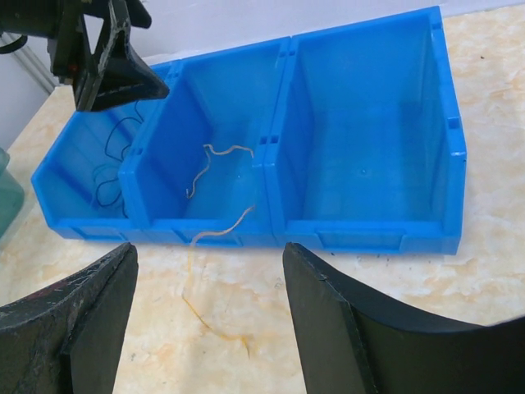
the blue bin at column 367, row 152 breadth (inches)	6
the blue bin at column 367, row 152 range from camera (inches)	16
